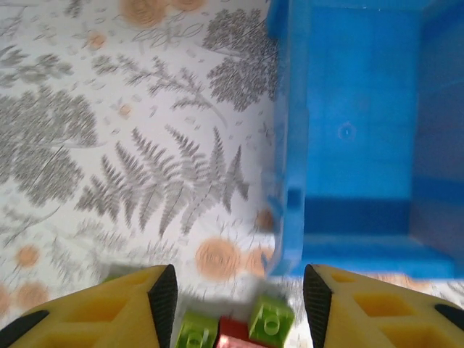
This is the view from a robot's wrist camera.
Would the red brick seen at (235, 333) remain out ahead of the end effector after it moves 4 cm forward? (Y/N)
Y

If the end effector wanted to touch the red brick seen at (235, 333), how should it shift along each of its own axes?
left by 0.1 cm; down by 15.7 cm; forward by 8.8 cm

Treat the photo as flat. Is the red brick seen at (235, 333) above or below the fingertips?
below

